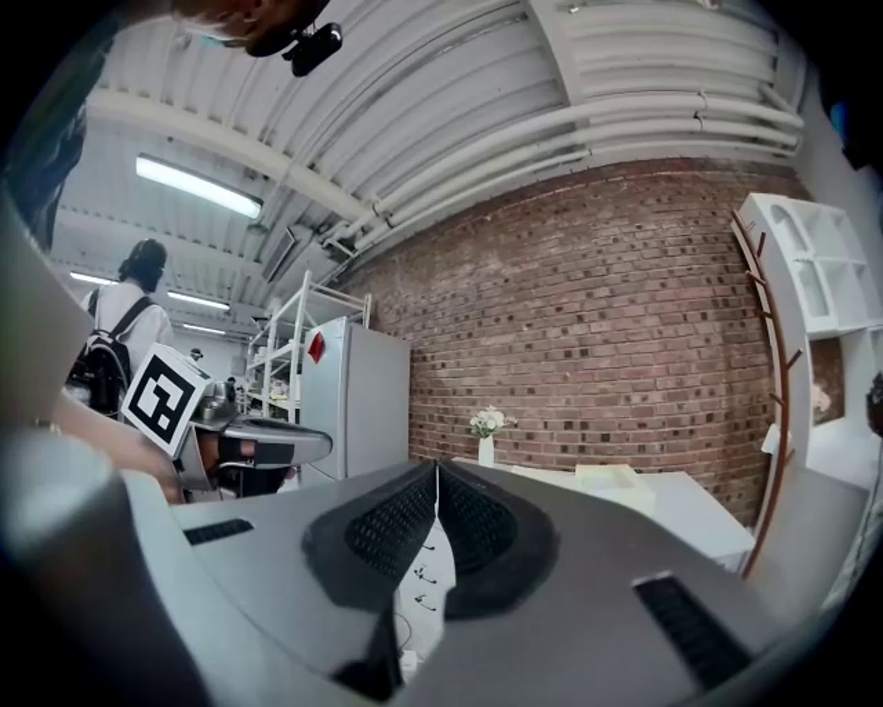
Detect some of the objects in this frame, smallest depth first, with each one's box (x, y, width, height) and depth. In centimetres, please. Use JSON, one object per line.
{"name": "white flower vase", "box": [479, 436, 15, 32], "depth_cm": 93.5}
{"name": "white refrigerator", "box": [299, 318, 111, 169], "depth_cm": 100.0}
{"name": "white metal shelving rack", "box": [246, 271, 125, 152], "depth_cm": 140.0}

